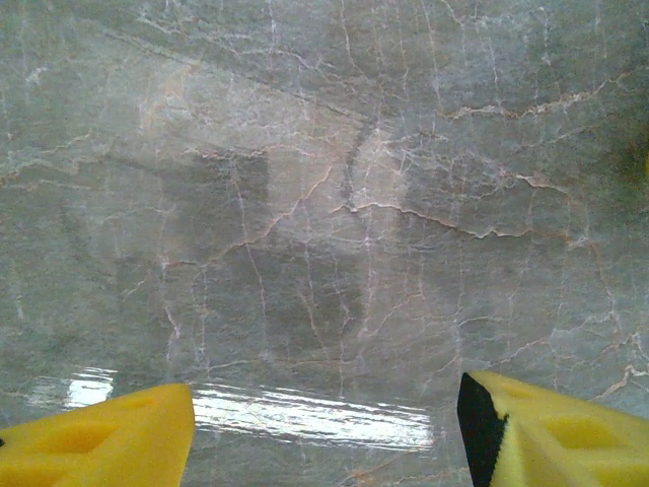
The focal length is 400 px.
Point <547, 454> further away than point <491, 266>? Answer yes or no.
No.

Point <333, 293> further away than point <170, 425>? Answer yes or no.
Yes.

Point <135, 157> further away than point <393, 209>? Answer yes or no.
No.

